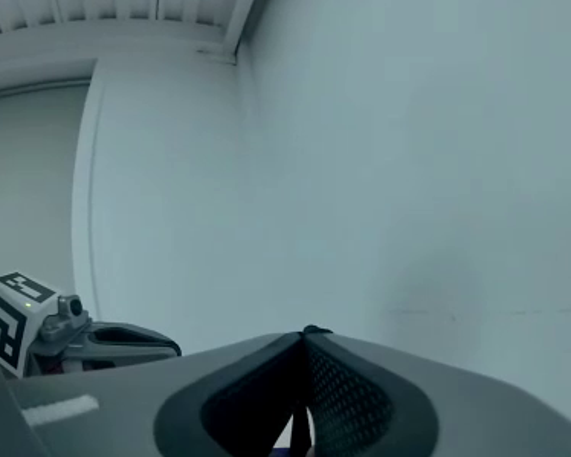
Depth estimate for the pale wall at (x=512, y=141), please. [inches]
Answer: Depth: 12.4 inches.
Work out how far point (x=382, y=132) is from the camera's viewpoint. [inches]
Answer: Point (x=382, y=132) sits about 24.4 inches away.
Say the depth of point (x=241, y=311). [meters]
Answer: That's 1.367 meters.
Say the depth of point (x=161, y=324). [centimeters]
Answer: Around 119.6 centimeters.
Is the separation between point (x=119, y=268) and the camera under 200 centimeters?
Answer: yes
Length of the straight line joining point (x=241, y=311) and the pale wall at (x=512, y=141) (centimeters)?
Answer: Around 144.0 centimeters, point to point.
